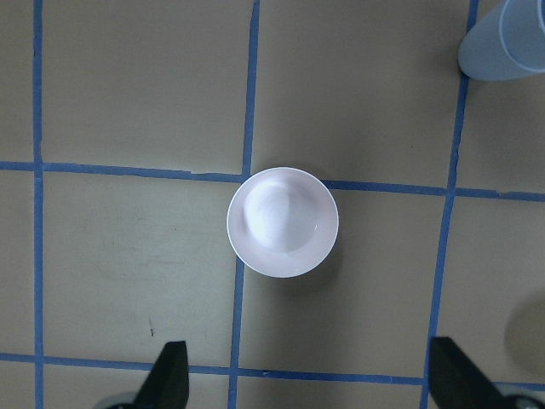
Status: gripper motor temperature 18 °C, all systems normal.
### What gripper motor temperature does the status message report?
18 °C

### Is the pale pink bowl located at (283, 221) more than 20 cm from where the picture was taken?
yes

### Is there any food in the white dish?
No, the dish is empty.

### What's the depth of the point at (393, 29) in this frame in centimetres?
about 44.1 cm

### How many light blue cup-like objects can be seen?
Just one

### Give the depth of the point at (226, 386) relative to the camera. Use centimetres.
about 49.2 cm

### I'd like the distance from the camera to the point at (392, 28). Use centimetres.
about 44.1 cm

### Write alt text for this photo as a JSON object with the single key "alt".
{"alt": "An empty pale round dish on a tan surface marked with a grid of blue lines, with part of a light blue cup-like object in the top right corner."}

